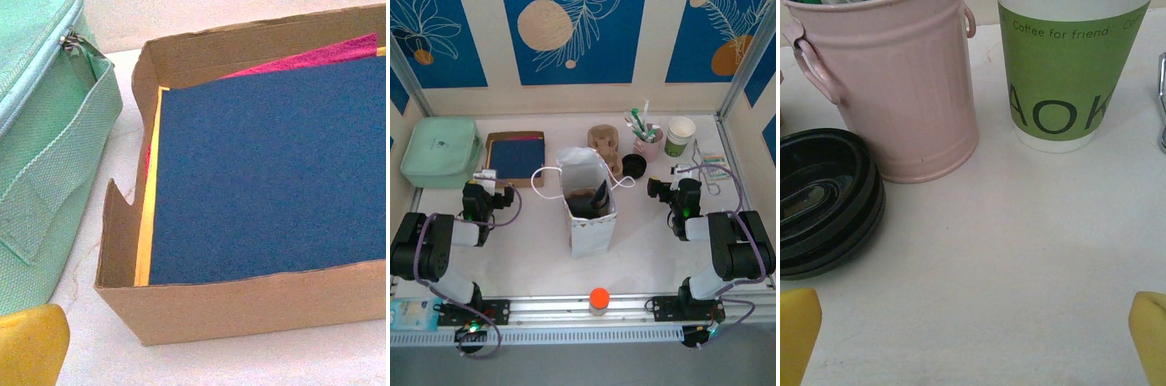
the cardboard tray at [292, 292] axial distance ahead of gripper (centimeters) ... 2.4
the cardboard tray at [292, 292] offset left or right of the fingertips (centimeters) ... right 2.3
